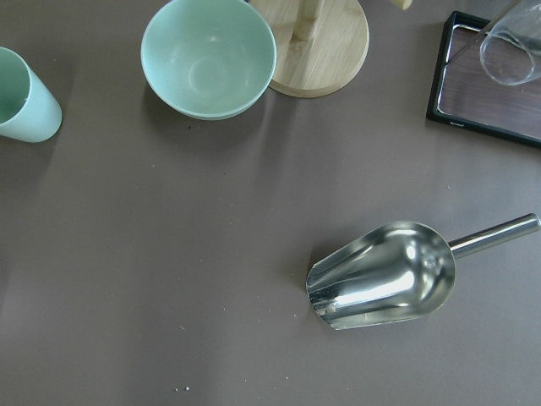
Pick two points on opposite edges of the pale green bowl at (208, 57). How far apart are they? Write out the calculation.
True size: about 13.4 cm
Edges: (140, 60), (275, 60)
Size in the image = 275 - 140 = 135 px
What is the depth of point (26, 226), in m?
0.414
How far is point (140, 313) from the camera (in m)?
0.410
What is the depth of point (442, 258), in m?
0.397
